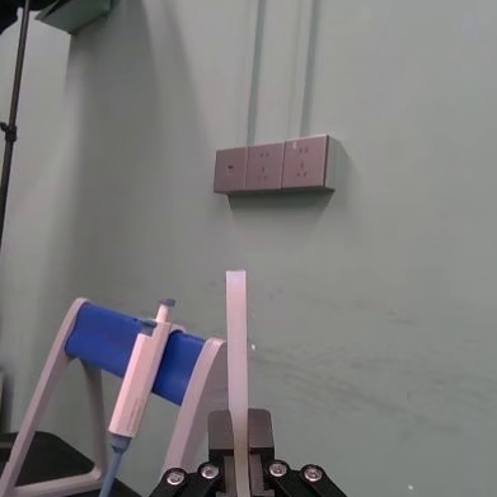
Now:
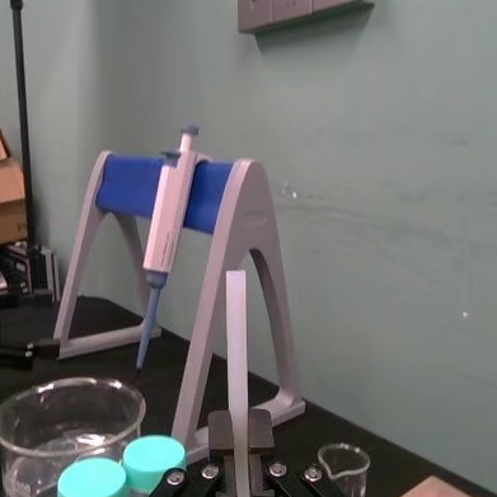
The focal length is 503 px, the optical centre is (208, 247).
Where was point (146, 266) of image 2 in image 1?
[112, 429]
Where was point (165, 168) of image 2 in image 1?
[141, 336]
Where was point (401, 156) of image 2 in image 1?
[354, 326]
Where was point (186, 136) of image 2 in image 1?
[163, 307]
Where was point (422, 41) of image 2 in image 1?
[375, 228]
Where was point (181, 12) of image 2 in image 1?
[162, 163]
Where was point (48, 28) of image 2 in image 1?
[34, 152]
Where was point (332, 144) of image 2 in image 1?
[292, 304]
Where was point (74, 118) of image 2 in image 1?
[45, 238]
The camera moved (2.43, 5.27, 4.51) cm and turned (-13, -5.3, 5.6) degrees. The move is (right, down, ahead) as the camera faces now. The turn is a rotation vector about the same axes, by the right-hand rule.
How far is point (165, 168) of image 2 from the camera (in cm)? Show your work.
In image 1: (141, 336)
Lens distortion: small
Corrected for the turn = (141, 336) rotated by (13, 5.3, -5.6) degrees = (192, 225)
Shift in y = 225 − 168 = 57 px
Pixels from centre = 225 − 247 = -22 px
Depth = (focal length × move down − pixels from centre × move ahead) ÷ shift = (503 × 5.27 − (-22) × 4.51) ÷ 57 = (2650.81 − (-99.22)) ÷ 57 = 2750.03 ÷ 57 = 48.2 cm
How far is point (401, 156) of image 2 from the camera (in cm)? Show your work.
In image 1: (354, 326)
Lens distortion: small
Corrected for the turn = (354, 326) rotated by (13, 5.3, -5.6) degrees = (407, 195)
Shift in y = 195 − 156 = 39 px
Pixels from centre = 195 − 247 = -52 px
Depth = (focal length × move down − pixels from centre × move ahead) ÷ shift = (503 × 5.27 − (-52) × 4.51) ÷ 39 = (2650.81 − (-234.52)) ÷ 39 = 2885.33 ÷ 39 = 74.0 cm
